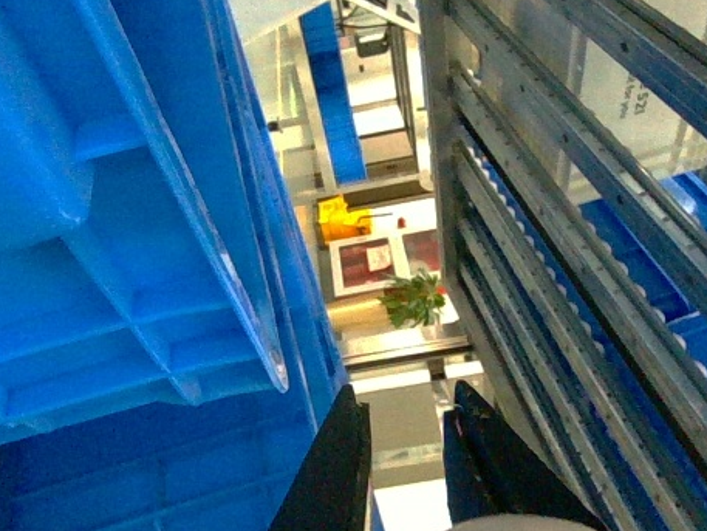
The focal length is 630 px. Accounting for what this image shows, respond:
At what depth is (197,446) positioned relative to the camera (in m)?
0.297

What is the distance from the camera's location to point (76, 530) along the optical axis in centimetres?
27.7

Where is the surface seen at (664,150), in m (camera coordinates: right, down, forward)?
(0.410, -0.152, 0.827)

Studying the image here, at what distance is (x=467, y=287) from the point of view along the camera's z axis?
1.364m

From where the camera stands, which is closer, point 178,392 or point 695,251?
point 178,392

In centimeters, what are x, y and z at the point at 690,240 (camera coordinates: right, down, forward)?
(29.4, -2.2, 54.8)

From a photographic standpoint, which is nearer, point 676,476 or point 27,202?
point 27,202

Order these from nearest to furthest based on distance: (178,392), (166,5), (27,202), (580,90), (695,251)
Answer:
(27,202)
(178,392)
(166,5)
(695,251)
(580,90)

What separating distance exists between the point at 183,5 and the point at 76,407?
31.7cm

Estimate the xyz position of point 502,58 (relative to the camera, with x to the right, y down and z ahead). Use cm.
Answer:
(19.7, -27.7, 83.2)

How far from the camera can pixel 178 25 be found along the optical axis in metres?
0.402

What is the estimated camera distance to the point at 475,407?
92 millimetres

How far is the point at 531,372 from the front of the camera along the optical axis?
1.157 meters

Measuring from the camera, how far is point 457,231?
50.71 inches

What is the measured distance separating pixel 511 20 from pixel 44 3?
0.823m

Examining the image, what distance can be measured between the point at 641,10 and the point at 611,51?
0.040m

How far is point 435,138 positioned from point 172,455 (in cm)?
90.0

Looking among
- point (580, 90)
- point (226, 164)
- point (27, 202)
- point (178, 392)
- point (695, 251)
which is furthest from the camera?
point (580, 90)

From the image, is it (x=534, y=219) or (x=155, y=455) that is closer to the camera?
(x=155, y=455)

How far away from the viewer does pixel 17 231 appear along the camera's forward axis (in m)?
0.108

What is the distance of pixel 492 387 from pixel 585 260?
56.5 cm

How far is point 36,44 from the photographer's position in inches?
3.96
